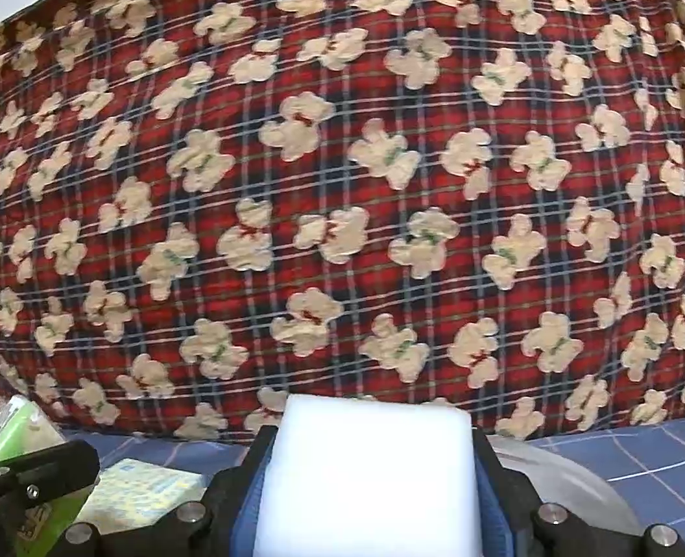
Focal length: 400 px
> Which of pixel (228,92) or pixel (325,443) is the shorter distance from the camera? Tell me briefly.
Pixel (325,443), by the look of it.
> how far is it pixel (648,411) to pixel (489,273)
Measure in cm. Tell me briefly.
Around 31.1 centimeters, point to point.
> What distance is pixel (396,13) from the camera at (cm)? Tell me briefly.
Close to 38.6 centimeters.
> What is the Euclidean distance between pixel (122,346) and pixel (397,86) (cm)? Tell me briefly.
43.3 centimeters
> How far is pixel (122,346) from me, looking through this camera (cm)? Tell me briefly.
Roughly 42.6 centimeters.
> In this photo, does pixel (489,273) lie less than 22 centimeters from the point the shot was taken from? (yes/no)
no
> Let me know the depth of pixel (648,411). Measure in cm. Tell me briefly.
Maybe 40.3 centimeters.
